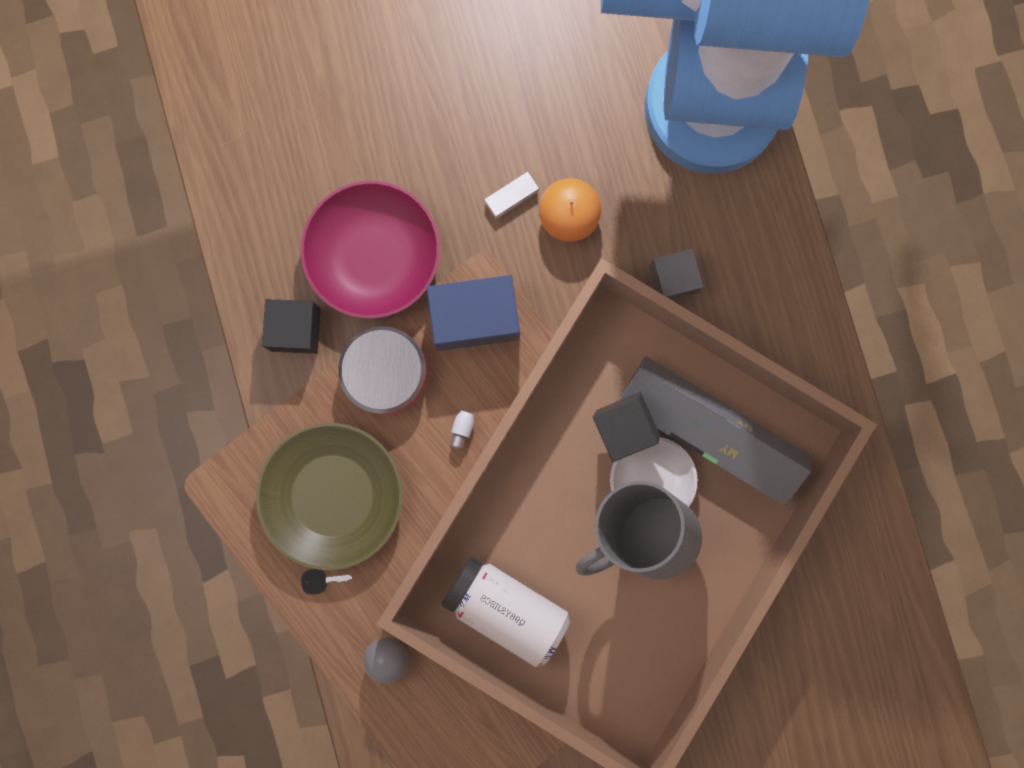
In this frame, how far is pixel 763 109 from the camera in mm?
1056

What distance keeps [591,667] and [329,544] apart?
0.28 metres

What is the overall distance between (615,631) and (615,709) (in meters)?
0.07

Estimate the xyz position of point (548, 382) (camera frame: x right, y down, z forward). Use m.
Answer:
(0.036, -0.001, 1.179)

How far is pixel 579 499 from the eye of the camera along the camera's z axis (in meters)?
1.17

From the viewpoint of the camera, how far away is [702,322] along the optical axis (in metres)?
1.11

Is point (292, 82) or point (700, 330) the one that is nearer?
point (700, 330)

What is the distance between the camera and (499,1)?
1.21m

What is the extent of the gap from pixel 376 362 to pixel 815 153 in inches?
50.56

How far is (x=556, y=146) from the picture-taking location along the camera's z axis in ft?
3.94

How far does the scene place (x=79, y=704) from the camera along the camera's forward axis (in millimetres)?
2080

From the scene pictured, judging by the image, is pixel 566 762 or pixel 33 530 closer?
pixel 566 762

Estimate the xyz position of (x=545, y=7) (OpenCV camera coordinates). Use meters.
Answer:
(0.034, -0.386, 1.213)

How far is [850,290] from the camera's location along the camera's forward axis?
2.14 m

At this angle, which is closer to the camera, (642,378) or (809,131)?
(642,378)

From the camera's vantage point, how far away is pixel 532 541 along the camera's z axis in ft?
3.83

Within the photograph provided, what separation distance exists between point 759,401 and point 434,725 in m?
0.45

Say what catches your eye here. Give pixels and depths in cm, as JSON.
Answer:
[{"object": "cube", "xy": [626, 427], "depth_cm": 109.4}, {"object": "ball", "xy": [385, 660], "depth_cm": 111.8}]
